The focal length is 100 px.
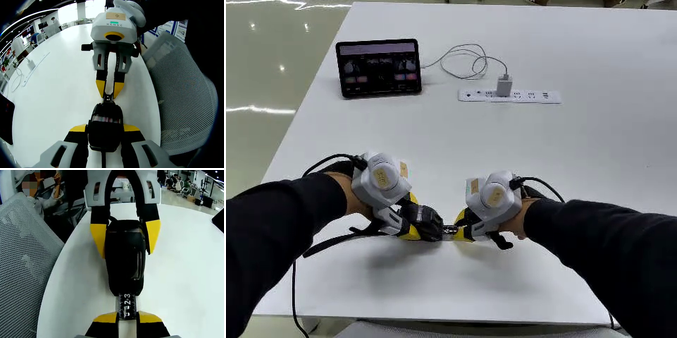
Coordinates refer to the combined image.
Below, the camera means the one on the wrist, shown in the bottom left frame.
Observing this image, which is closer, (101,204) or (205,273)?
(101,204)

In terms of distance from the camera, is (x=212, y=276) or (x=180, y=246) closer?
(x=212, y=276)

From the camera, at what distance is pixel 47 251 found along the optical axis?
0.22m

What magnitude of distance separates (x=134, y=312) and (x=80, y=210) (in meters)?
1.46

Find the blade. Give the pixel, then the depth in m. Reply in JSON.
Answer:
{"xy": [127, 307], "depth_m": 0.115}

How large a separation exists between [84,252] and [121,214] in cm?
19.7

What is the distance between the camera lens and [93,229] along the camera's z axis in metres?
0.12

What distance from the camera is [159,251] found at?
0.630 feet

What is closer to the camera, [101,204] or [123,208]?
[101,204]

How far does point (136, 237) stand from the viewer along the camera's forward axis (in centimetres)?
10.1

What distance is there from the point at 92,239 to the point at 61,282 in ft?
0.41

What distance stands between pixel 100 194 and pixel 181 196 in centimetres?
510.6

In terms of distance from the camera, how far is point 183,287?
0.13 metres

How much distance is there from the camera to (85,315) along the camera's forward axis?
0.407 feet

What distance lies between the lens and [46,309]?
0.13 metres

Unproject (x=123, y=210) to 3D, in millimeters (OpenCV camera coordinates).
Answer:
(38, -160, 356)

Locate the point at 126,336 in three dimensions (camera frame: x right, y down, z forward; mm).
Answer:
(15, 103, 97)

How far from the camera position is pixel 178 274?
5.84 inches
